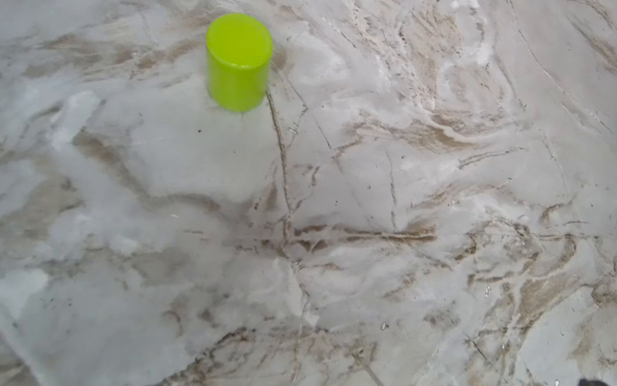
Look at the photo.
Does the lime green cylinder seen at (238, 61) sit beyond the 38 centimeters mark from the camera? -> nope
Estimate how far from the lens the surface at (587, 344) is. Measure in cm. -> 21.8 centimeters
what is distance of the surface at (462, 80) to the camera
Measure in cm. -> 26.2 centimeters
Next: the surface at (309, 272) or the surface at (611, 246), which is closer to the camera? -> the surface at (309, 272)
